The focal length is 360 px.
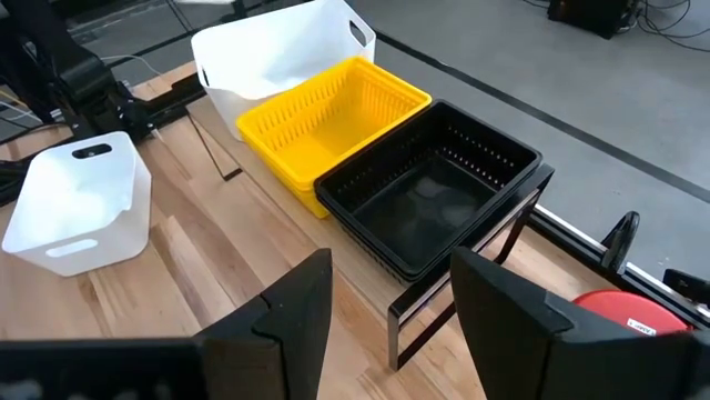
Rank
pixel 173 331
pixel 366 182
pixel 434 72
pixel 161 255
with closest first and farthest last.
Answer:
pixel 366 182
pixel 173 331
pixel 161 255
pixel 434 72

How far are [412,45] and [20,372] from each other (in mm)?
2653

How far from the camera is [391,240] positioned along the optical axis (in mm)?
306

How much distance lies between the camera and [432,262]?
0.244 m

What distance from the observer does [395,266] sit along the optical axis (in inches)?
9.66

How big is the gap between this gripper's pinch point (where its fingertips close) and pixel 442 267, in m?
0.157

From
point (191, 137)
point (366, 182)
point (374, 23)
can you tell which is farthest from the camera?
point (374, 23)

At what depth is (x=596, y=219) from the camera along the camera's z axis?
150.2 centimetres

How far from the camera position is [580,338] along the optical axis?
57mm

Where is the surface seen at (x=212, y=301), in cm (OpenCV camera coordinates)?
(-19.6, 12.8, 46.2)

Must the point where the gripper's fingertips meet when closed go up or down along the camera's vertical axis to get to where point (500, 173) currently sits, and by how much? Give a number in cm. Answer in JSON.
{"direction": "up", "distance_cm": 4.4}

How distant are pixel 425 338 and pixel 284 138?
0.911 feet

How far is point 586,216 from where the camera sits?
4.971 ft

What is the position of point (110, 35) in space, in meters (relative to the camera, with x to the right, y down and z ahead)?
(-1.930, -1.275, 2.698)

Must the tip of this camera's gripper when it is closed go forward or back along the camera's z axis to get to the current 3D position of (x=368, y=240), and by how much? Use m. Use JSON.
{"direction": "forward", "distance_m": 0.150}

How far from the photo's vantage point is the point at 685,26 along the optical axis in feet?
7.753

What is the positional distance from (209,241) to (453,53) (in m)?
2.238

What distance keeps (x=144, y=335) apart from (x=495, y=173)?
44.8 cm

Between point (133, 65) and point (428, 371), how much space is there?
276.8cm

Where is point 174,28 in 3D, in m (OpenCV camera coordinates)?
(-1.439, -1.325, 2.703)

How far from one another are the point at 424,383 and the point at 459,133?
0.884ft

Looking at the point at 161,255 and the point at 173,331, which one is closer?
the point at 173,331

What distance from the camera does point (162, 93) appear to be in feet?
2.408

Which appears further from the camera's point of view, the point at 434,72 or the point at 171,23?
the point at 171,23

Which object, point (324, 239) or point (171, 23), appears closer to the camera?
point (324, 239)

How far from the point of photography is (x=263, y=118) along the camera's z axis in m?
0.350

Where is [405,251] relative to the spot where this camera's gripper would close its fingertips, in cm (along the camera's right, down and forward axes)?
(2.4, 2.2, 18.8)
